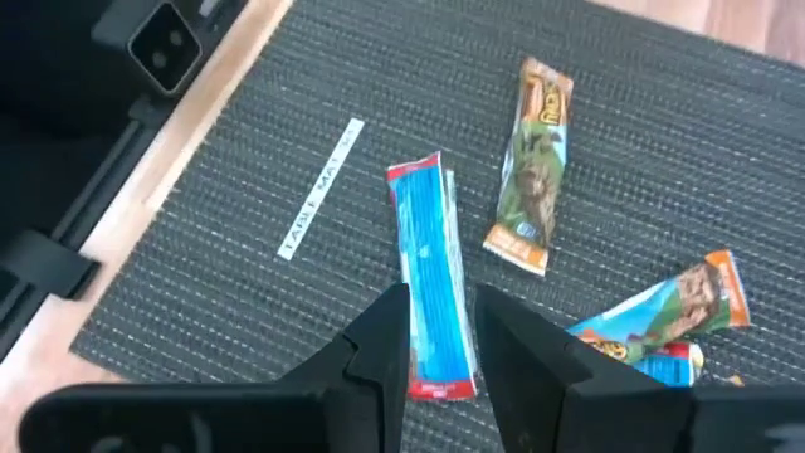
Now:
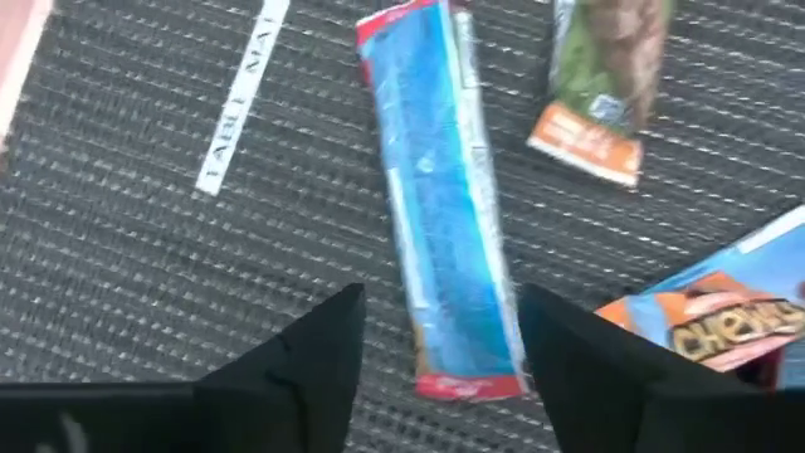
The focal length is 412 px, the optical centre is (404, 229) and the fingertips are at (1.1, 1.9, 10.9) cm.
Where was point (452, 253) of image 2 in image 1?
[436, 304]
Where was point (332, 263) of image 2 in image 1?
[359, 309]
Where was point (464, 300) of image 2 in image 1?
[441, 333]
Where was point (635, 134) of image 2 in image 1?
[544, 246]
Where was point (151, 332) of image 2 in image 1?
[232, 345]
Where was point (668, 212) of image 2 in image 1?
[565, 293]
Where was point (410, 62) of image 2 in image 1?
[418, 193]
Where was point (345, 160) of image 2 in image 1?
[373, 246]
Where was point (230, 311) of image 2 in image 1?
[289, 335]
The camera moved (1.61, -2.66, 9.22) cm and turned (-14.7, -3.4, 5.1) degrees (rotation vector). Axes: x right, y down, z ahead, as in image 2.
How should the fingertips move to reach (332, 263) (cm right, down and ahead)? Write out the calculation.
In image 1: (359, 309)
Lens distortion: small
With the camera's turn undone = (359, 309) rotated by (14.7, 3.4, -5.1) degrees = (387, 205)
Parallax in y = 205 - 263 = -58 px
Pixels from centre = 205 - 229 = -24 px
Depth = (focal length × move down - pixels from centre × move ahead) / parallax = (412 × (-2.66) - (-24) × 9.22) / (-58) = (-1095.92 - (-221.28)) / (-58) = -874.64 / (-58) = 15.1 cm
Right of the camera = (x - centre x) × depth / focal length = (332 - 404) × 15.1 / 412 = -2.6 cm
Down from the camera = (y - centre y) × depth / focal length = (263 - 229) × 15.1 / 412 = 1.2 cm
Offset = (right, down, depth) - fingertips = (-2.6, 1.2, 15.1) - (1.1, 1.9, 10.9) = (-3.7, -0.7, 4.2) cm
Between the fingers? no
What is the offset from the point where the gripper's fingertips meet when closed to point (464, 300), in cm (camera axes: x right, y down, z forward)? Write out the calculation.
In image 1: (441, 333)
Lens distortion: small
With the camera's turn undone = (441, 333) rotated by (14.7, 3.4, -5.1) degrees = (469, 221)
Parallax in y = 221 - 300 = -79 px
Pixels from centre = 221 - 229 = -8 px
Depth = (focal length × move down - pixels from centre × move ahead) / parallax = (412 × (-2.66) - (-8) × 9.22) / (-79) = (-1095.92 - (-73.76)) / (-79) = -1022.16 / (-79) = 12.9 cm
Right of the camera = (x - centre x) × depth / focal length = (464 - 404) × 12.9 / 412 = 1.9 cm
Down from the camera = (y - centre y) × depth / focal length = (300 - 229) × 12.9 / 412 = 2.2 cm
Offset = (right, down, depth) - fingertips = (1.9, 2.2, 12.9) - (1.1, 1.9, 10.9) = (0.8, 0.3, 2.0) cm
Between the fingers? no
